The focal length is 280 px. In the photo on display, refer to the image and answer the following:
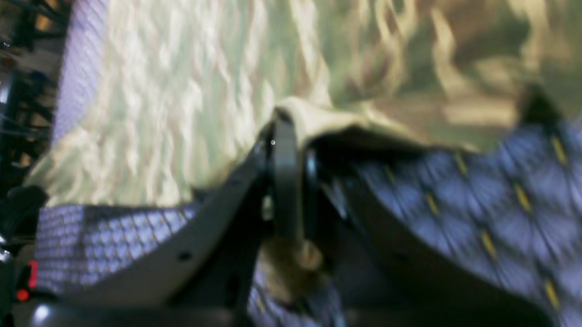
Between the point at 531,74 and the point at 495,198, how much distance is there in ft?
0.211

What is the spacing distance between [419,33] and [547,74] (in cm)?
7.2

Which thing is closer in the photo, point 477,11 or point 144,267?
point 144,267

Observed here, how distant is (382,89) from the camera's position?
0.183 meters

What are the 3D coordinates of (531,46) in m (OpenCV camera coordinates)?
(0.121, -0.059, 0.135)

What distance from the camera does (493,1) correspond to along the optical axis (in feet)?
0.479

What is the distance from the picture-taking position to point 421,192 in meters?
0.157

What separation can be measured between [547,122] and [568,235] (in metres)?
0.053

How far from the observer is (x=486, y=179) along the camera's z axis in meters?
0.140

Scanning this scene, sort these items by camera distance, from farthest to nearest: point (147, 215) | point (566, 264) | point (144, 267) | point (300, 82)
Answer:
1. point (147, 215)
2. point (300, 82)
3. point (566, 264)
4. point (144, 267)

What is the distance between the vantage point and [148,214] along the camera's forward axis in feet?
1.230

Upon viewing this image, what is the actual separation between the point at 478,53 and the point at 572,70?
42mm

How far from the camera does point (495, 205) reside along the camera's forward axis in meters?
0.136

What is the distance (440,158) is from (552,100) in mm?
56

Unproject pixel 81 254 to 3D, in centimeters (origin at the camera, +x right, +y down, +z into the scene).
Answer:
(-36.8, 15.9, 48.9)

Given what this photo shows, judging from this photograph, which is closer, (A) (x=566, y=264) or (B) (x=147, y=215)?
(A) (x=566, y=264)

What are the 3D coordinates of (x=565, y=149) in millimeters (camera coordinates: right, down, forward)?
(127, -6, 124)

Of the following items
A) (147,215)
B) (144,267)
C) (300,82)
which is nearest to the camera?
(144,267)

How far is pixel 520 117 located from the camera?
13.5 cm

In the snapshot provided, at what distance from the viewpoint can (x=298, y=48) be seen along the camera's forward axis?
23.7 centimetres

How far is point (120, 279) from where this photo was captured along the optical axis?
0.053 m

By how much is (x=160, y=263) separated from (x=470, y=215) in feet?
0.483
